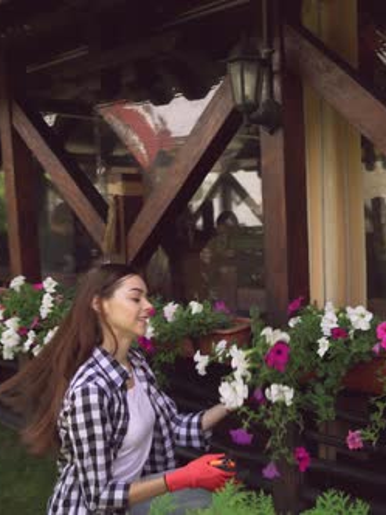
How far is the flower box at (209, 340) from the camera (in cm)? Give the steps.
Edge pixels: (179, 346), (251, 331)
Real size ≈ 39.4 cm
Size in pixels = √((251 − 179)² + (346 − 331)²) = 74 px
Focal length ≈ 650 px
Distance from the camera = focal length × real size ÷ size in pixels = 650 × 39.4 ÷ 74 = 346.1 cm
